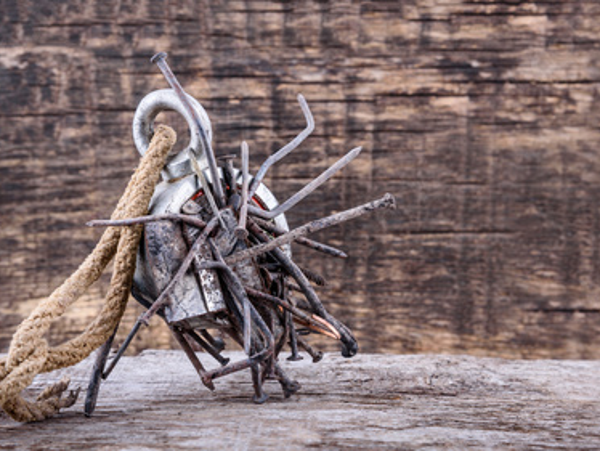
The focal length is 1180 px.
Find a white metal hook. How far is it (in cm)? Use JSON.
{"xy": [150, 117], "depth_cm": 55.6}
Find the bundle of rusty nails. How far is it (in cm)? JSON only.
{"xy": [230, 262], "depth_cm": 52.5}
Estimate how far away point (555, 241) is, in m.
0.732
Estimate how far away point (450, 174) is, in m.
0.726
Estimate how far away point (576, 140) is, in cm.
72.4
